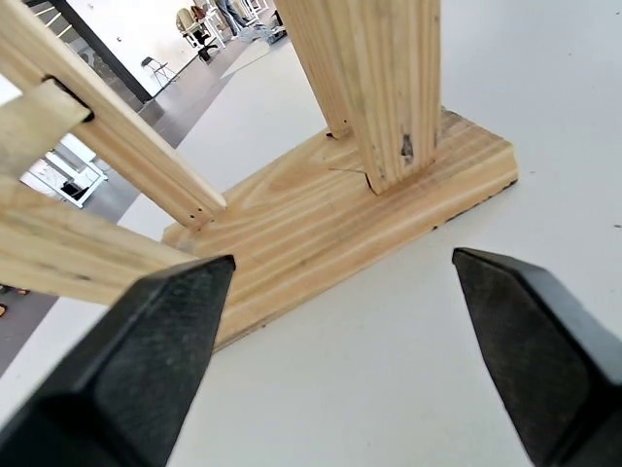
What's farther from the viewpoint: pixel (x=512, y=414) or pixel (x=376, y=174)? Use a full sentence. Of pixel (x=512, y=414) and pixel (x=376, y=174), the more distant from the viewpoint is pixel (x=376, y=174).
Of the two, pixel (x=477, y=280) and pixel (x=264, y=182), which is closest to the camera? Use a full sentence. Between pixel (x=477, y=280) and pixel (x=264, y=182), the lens is nearest to pixel (x=477, y=280).
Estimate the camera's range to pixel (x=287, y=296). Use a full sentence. The distance from the camera to pixel (x=287, y=296) is 17.8 centimeters.
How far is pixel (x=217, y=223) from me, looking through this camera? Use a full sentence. In camera coordinates, pixel (x=217, y=223) has a depth of 24.4 centimeters.
